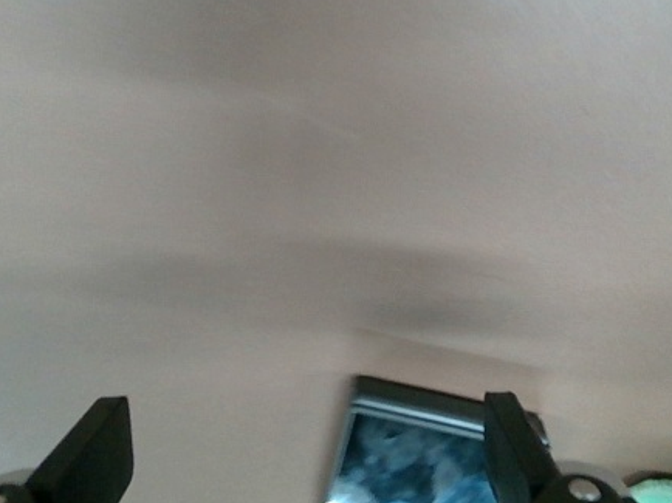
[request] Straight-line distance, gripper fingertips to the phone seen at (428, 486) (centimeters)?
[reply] 9.1 centimeters
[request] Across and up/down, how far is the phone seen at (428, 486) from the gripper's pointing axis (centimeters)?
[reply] right: 4.2 centimeters, down: 6.0 centimeters
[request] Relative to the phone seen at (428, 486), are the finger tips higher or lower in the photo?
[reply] higher
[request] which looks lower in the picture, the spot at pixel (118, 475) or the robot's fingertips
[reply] the spot at pixel (118, 475)
